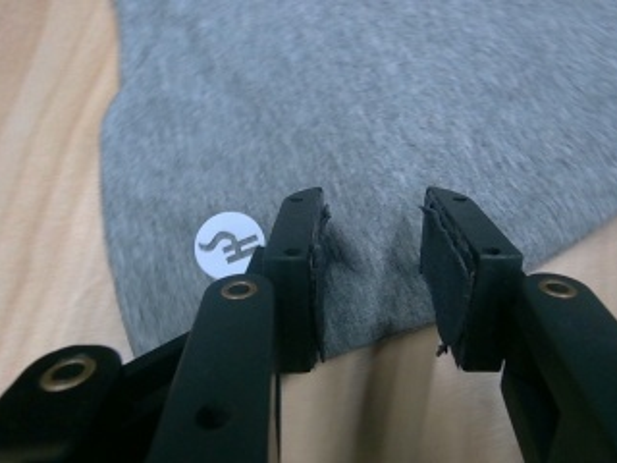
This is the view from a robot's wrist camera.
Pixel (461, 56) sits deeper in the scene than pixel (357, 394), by 35 millimeters.
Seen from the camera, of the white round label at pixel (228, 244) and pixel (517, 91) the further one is pixel (517, 91).
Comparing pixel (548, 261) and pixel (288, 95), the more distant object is pixel (288, 95).
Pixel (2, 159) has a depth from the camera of 131 millimeters.
